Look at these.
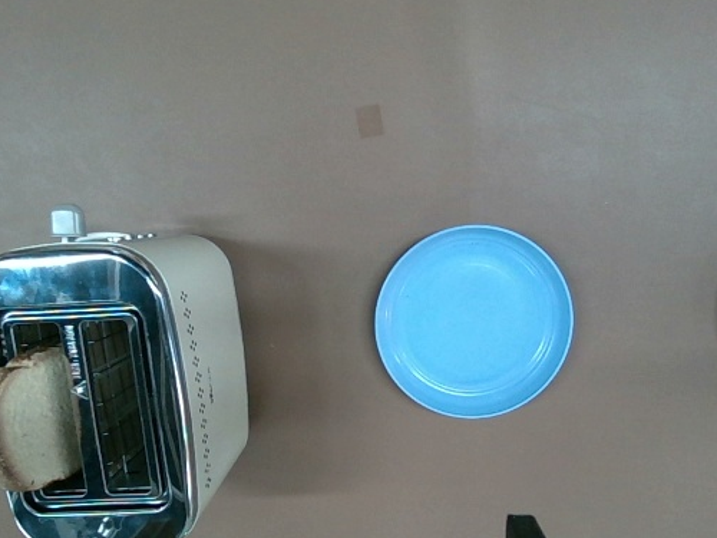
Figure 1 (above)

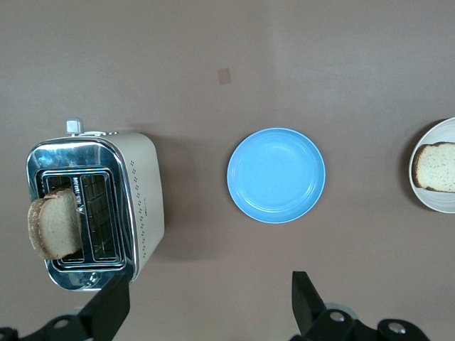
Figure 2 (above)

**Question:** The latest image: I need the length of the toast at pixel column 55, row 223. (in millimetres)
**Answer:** 98 mm

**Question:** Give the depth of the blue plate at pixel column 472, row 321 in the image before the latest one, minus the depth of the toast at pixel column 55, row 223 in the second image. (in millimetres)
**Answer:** 178 mm

